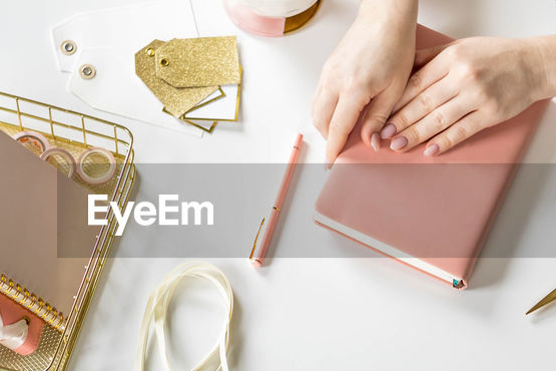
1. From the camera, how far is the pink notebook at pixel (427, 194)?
105.7 centimetres
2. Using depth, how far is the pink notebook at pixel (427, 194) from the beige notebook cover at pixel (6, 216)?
37.3 centimetres
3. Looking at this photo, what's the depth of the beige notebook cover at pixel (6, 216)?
98.8 centimetres
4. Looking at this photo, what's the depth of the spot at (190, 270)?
106.4 centimetres
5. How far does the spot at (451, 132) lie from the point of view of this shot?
106.8 centimetres
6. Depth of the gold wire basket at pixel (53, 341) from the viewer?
105.3 centimetres
